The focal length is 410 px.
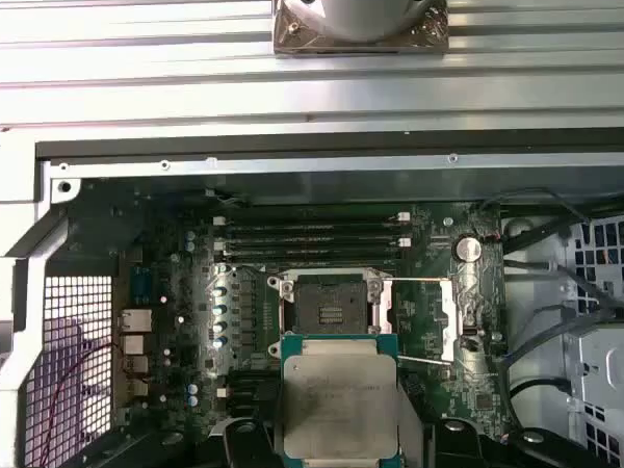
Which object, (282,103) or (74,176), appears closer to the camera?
(74,176)

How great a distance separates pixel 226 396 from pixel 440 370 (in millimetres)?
172

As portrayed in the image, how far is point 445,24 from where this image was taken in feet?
1.204

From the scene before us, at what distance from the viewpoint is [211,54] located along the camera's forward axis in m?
0.386

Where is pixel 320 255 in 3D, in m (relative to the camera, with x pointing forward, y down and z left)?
(0.341, 0.018, -0.007)

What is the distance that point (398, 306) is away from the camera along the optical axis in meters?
0.336

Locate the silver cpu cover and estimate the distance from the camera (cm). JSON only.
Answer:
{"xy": [421, 317], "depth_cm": 33.5}

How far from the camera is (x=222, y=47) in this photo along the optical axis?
0.386 metres

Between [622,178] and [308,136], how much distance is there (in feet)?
0.728

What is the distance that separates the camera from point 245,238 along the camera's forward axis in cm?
34.2

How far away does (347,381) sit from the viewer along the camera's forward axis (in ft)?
0.515

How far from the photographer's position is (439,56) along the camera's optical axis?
1.239 ft

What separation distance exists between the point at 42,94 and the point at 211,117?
0.159m

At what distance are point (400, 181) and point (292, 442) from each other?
0.176m

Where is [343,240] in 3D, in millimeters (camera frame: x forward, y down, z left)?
(341, 6, -26)

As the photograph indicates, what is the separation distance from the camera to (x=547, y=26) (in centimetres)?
37.7

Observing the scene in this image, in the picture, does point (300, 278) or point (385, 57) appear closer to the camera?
point (300, 278)

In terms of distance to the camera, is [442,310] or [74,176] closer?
[74,176]
